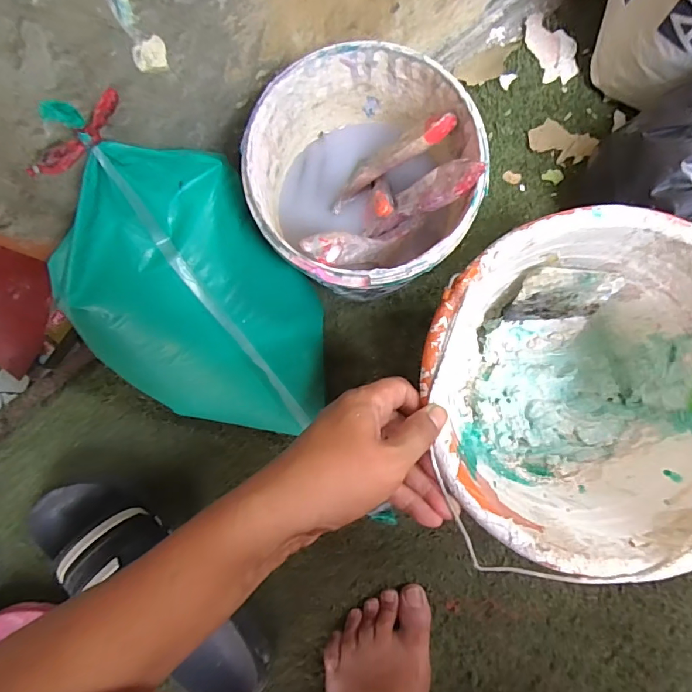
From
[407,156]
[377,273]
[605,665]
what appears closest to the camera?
[377,273]

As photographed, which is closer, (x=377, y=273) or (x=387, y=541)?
(x=377, y=273)

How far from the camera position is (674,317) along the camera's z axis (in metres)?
0.36

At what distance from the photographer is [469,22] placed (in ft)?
1.52

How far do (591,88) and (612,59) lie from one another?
0.04 metres

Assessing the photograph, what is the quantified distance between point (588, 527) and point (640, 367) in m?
0.16

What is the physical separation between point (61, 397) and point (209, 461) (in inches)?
6.52

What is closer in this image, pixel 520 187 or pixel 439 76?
pixel 439 76

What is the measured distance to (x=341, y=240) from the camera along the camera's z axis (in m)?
0.31

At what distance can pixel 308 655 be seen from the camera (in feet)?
1.49

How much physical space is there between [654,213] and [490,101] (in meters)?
0.24

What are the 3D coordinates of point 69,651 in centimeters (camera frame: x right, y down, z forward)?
(-12.8, 14.2, 21.3)

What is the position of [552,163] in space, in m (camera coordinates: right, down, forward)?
(0.209, -0.185, 0.466)

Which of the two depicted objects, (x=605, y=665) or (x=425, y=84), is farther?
(x=605, y=665)

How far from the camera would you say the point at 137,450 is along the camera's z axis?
1.537ft

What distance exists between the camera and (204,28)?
286mm

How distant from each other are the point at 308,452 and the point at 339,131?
28.7cm

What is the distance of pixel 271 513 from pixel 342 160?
305mm

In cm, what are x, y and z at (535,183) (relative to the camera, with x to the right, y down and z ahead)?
(19.3, -16.5, 46.6)

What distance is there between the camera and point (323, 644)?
45.0 cm

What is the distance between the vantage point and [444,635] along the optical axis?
44.6 cm

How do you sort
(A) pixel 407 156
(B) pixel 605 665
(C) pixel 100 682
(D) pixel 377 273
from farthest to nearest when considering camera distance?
(B) pixel 605 665 > (A) pixel 407 156 > (D) pixel 377 273 > (C) pixel 100 682

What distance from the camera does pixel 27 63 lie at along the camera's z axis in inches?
9.26
